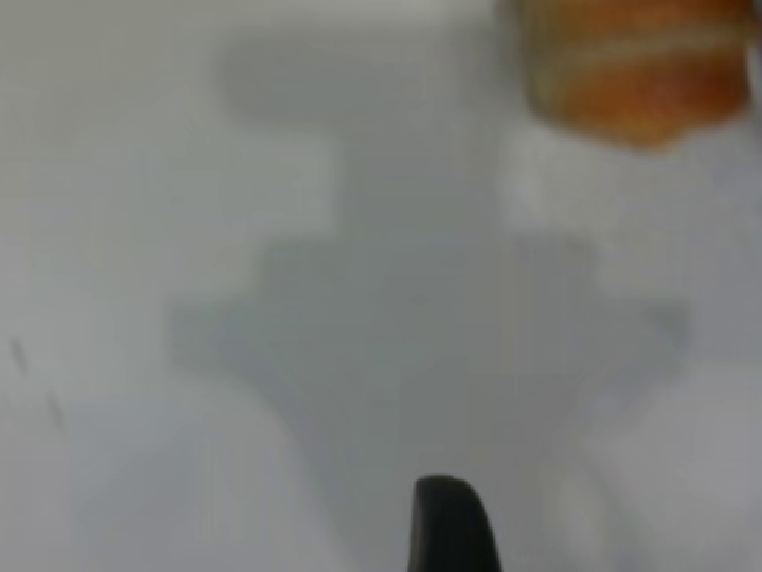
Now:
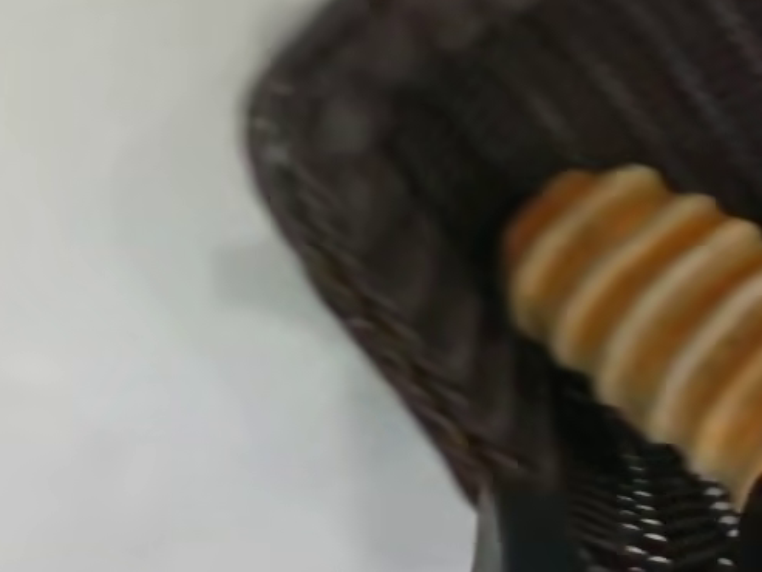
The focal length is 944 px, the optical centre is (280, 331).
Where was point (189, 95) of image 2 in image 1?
out of view
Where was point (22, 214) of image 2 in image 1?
out of view
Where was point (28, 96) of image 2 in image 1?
out of view
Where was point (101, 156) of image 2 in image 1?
out of view
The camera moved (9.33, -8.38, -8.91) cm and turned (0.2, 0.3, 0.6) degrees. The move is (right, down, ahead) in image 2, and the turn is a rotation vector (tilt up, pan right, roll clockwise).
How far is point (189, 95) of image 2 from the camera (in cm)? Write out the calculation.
Match in image 1: out of view, so can't triangulate
Estimated depth ≈ 34.2 cm
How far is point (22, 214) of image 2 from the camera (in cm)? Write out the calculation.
Match in image 1: out of view, so can't triangulate
Estimated depth ≈ 36.1 cm
